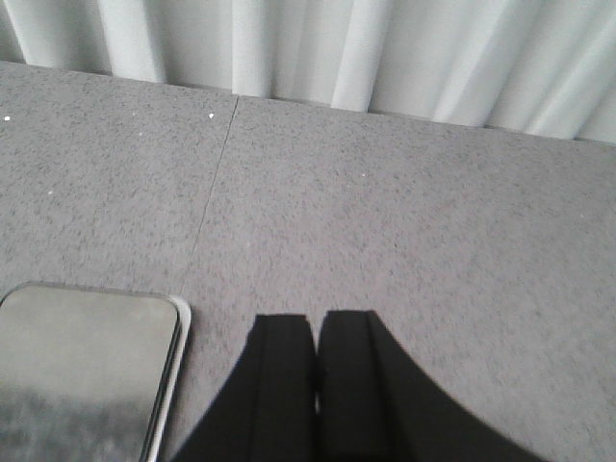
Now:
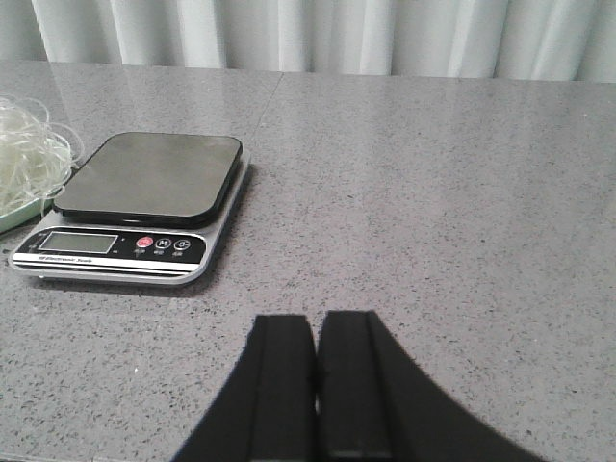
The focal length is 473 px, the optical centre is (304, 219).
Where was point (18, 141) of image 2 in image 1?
out of view
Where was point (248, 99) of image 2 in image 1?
[193, 157]
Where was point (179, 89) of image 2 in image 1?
[103, 130]
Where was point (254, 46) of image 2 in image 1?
[201, 53]
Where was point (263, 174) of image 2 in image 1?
[207, 330]
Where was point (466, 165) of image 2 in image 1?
[447, 314]
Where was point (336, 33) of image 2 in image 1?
[306, 49]
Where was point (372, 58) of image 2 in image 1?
[349, 90]
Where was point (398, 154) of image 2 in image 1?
[371, 288]
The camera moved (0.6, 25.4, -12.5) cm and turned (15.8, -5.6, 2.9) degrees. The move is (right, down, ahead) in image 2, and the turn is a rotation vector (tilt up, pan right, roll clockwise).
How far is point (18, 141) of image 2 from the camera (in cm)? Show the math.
In image 1: out of view, so can't triangulate
Depth by eye ≈ 43.2 cm
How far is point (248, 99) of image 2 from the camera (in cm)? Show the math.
In image 1: (193, 157)
Lens distortion: small
Without the rotation = (193, 157) rotated by (-15.8, 5.6, -2.9) degrees = (241, 293)
Shift in y = 293 − 99 = 194 px
Pixels from centre = 293 − 219 = 74 px
Depth = (focal length × move down − pixels from centre × move ahead) ÷ shift = (473 × 25.4 − 74 × (-12.5)) ÷ 194 = (12014.2 − (-925)) ÷ 194 = 12939.2 ÷ 194 = 66.7 cm
